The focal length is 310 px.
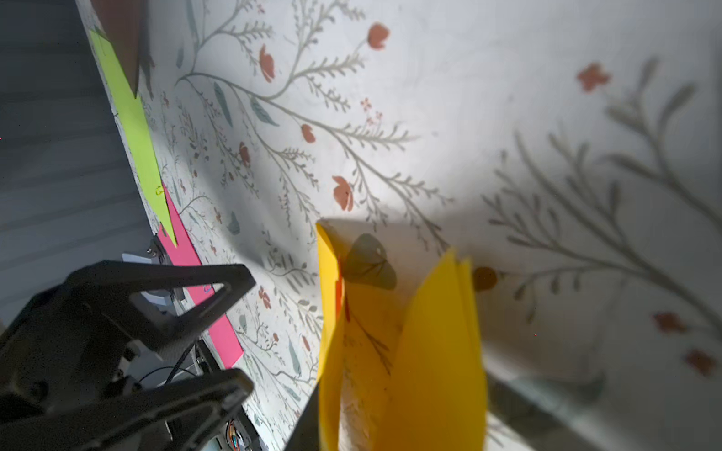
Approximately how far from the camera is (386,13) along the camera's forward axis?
0.069 m

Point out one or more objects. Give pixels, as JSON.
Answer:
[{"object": "bowed yellow sheet", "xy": [423, 348]}]

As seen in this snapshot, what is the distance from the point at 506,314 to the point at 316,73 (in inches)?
3.27

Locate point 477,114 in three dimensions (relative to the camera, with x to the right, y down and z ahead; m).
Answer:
(0.024, -0.021, 0.062)

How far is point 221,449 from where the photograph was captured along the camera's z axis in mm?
87

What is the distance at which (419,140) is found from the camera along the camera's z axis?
74 millimetres

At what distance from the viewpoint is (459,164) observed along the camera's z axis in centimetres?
6.8

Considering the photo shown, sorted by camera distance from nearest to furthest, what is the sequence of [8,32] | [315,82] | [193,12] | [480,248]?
[480,248], [315,82], [193,12], [8,32]

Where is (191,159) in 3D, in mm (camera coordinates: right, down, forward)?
(-124, -46, 230)

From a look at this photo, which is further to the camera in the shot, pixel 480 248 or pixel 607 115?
pixel 480 248

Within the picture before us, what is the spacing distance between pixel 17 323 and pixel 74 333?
0.021 meters

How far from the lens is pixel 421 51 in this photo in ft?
0.217

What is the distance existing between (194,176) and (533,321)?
0.245m

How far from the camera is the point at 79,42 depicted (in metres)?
0.461

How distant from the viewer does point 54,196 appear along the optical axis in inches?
20.30

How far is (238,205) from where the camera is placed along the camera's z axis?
0.615 feet

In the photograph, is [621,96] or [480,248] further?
[480,248]
